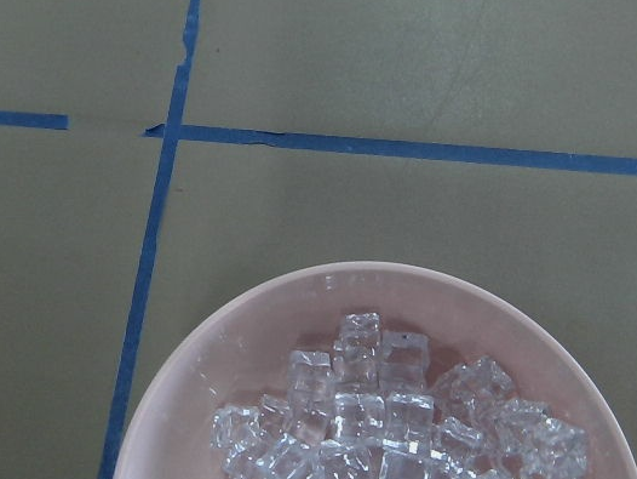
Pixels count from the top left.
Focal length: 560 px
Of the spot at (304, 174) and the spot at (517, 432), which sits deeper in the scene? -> the spot at (304, 174)
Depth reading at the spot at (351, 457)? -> ~0.270 m
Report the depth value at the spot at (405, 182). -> ~0.339 m
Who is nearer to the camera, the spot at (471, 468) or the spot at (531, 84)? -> the spot at (471, 468)
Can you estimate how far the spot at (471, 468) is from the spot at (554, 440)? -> ~0.043 m
